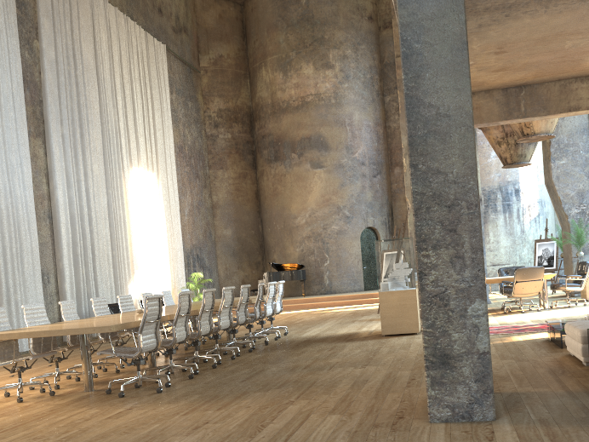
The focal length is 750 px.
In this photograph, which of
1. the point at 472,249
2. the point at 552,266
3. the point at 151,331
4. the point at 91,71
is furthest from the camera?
the point at 552,266

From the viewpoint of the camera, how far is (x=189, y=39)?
27317mm

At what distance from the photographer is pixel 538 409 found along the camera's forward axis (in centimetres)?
527

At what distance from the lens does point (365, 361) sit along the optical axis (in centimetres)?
886

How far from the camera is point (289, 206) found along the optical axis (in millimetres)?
27214

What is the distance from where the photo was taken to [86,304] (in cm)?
1697

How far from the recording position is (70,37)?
17841mm

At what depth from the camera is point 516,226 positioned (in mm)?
25620

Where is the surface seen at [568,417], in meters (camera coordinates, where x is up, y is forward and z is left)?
(-1.31, 4.91, -1.83)

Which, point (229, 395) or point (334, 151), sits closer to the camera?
point (229, 395)

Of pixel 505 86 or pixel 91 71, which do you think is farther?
pixel 91 71

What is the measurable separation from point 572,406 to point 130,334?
6663 mm

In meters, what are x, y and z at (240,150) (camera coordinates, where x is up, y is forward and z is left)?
(2.62, 28.62, 2.05)

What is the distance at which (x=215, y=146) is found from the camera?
2811 cm

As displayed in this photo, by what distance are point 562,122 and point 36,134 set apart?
481 inches

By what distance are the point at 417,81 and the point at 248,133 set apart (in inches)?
949

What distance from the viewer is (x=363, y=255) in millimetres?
27058

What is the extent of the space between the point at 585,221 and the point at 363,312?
578 centimetres

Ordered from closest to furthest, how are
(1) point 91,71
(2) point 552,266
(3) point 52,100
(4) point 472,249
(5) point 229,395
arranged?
(4) point 472,249
(5) point 229,395
(3) point 52,100
(1) point 91,71
(2) point 552,266

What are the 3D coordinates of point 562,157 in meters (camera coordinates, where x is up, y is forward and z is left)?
(1.48, 18.57, -6.46)

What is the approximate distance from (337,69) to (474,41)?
17603 millimetres

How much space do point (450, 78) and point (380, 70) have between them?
23741 mm

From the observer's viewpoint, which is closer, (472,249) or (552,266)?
(472,249)
